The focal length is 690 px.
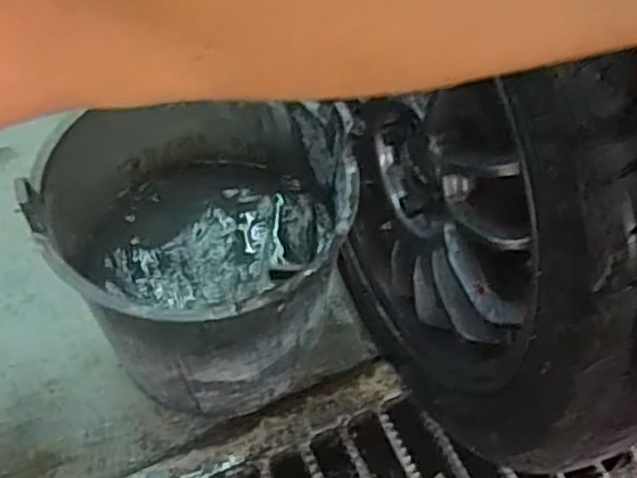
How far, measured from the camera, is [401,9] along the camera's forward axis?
0.593 ft

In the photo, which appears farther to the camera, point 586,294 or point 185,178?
point 185,178

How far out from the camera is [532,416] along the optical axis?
523 millimetres

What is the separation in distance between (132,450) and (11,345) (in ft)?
0.67

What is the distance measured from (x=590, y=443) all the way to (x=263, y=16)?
442 mm

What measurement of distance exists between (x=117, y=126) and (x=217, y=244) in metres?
0.17

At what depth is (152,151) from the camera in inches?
32.09

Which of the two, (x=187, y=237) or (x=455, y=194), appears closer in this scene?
(x=455, y=194)

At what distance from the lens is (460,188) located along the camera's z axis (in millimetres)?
587

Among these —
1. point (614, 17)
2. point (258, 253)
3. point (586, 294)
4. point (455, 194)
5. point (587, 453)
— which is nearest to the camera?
point (614, 17)

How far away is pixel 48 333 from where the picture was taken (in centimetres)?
86.5

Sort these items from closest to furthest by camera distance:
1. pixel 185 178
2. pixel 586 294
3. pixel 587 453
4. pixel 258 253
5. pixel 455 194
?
pixel 586 294 < pixel 587 453 < pixel 455 194 < pixel 258 253 < pixel 185 178

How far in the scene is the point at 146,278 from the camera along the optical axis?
760 millimetres

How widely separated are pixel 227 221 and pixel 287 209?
0.234ft

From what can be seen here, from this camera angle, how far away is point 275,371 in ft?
2.52

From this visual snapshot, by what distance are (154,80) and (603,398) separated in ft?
1.29

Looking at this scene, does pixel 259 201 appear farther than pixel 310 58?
Yes

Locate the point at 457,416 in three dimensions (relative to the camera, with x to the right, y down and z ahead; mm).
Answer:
(140, 179, 685)

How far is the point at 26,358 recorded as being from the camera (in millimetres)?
852

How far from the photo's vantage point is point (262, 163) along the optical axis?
83.5 centimetres

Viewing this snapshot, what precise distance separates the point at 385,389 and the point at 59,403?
1.278ft

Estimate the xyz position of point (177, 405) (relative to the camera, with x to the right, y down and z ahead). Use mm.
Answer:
(-168, 199, 830)

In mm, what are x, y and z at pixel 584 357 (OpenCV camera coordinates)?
(174, 78, 444)
